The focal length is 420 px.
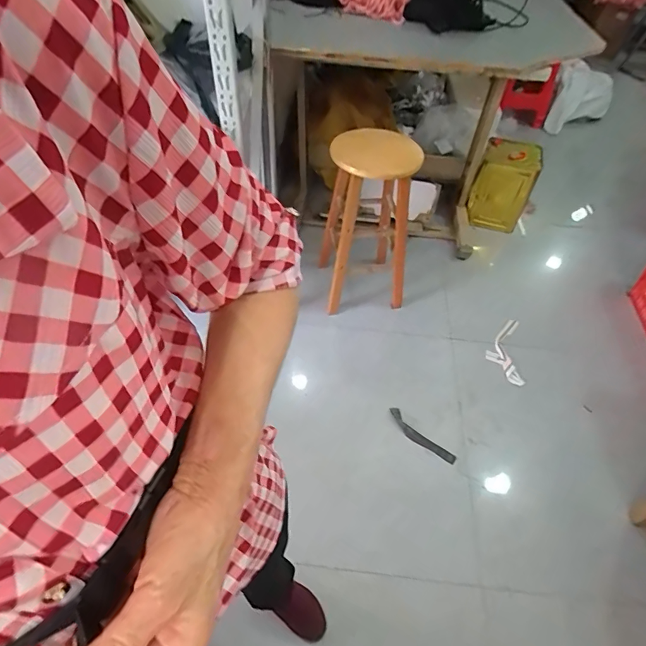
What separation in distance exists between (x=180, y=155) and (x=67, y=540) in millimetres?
190

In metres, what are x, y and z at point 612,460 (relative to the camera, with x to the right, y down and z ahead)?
(0.935, 0.445, 1.347)

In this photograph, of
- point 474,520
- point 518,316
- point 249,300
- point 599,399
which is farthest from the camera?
point 518,316

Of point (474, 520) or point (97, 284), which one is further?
point (474, 520)

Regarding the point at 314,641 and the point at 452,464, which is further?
the point at 452,464

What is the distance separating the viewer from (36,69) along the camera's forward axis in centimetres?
14.0

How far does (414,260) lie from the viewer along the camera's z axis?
180.7 cm

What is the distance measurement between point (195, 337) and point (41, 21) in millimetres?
208

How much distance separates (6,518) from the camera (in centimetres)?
17.0

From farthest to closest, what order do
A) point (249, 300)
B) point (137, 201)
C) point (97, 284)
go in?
point (249, 300), point (137, 201), point (97, 284)

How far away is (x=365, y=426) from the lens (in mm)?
1313

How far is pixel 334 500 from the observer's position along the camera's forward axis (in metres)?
1.181

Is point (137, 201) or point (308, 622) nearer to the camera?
point (137, 201)

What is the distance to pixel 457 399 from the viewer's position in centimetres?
136.4

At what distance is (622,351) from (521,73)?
104.5cm

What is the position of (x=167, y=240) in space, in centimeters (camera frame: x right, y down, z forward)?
(-7.8, -4.1, 20.9)

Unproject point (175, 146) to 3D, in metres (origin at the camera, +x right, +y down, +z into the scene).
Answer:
(-0.071, -0.084, 0.200)

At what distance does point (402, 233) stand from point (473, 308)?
454 millimetres

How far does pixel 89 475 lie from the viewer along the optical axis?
0.639 ft

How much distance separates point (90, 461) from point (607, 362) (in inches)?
68.97

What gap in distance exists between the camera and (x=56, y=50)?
141mm

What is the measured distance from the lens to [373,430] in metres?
1.304

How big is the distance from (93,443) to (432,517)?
1.136 m
